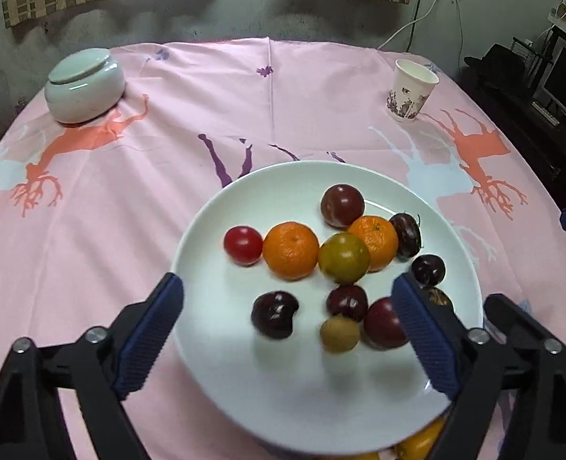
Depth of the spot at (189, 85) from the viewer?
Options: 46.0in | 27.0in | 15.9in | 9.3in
15.9in
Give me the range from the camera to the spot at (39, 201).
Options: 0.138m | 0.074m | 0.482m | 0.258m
0.258m
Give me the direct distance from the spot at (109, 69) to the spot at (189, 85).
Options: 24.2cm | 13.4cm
13.4cm
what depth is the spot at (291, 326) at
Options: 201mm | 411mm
201mm
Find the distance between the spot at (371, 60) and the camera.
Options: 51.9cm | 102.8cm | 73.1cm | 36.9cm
51.9cm
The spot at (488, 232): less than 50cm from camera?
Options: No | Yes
Yes
